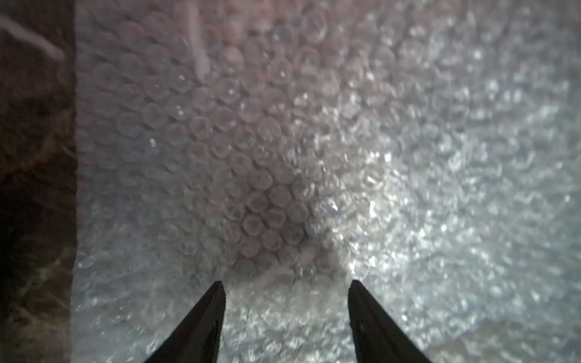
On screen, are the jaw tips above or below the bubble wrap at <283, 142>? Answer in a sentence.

The jaw tips appear below the bubble wrap at <283, 142> in the photo.

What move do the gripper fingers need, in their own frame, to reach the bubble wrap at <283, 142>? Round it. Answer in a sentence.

Measured from the fingertips in the gripper frame, the bubble wrap at <283, 142> lies 0 cm left, 6 cm up and 2 cm forward.

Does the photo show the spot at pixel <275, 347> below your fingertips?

Yes.

